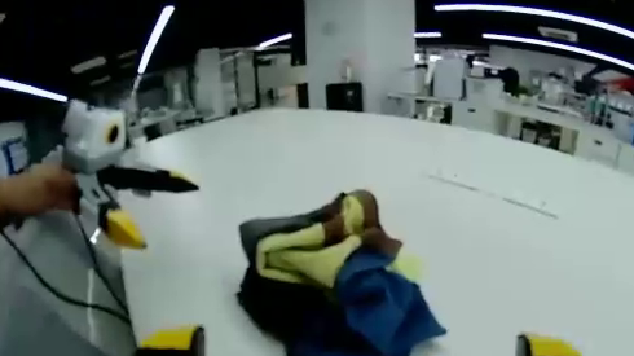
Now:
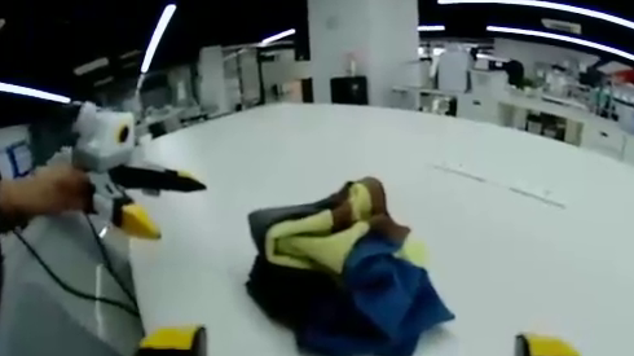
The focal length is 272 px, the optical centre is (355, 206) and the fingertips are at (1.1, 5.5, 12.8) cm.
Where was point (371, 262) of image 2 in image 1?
[363, 277]
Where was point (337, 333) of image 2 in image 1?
[328, 347]
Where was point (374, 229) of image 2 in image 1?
[366, 243]
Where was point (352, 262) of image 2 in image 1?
[344, 276]
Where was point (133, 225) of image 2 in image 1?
[119, 234]
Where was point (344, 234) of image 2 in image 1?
[336, 249]
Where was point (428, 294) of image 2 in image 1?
[421, 308]
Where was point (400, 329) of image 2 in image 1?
[392, 344]
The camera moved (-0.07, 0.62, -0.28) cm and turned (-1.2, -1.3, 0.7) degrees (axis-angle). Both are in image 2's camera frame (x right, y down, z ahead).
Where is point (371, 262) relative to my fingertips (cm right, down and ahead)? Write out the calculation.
Match in image 1: (363, 277)
Lens distortion: small
Without the rotation = (363, 277) rotated by (1.2, 1.3, -0.7) degrees = (370, 271)
Disparity in y = 271 − 262 = 9 px, too small to triangulate
Estimated depth ≈ 20.7 cm
Right of the camera ≈ 1.3 cm
Down from the camera ≈ 4.4 cm
From the fingertips = (right, down, depth) − fingertips = (1.3, 4.4, 20.7) − (1.1, 5.5, 12.8) = (0.2, -1.1, 7.9) cm
Between the fingers? no
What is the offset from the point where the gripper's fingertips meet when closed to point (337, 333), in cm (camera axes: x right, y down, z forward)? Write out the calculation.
Match in image 1: (328, 347)
Lens distortion: too large to triangulate
Estimated depth ≈ 20.0 cm
Right of the camera ≈ -1.5 cm
Down from the camera ≈ 10.1 cm
From the fingertips = (right, down, depth) − fingertips = (-1.5, 10.1, 20.0) − (1.1, 5.5, 12.8) = (-2.6, 4.6, 7.2) cm
Between the fingers? no
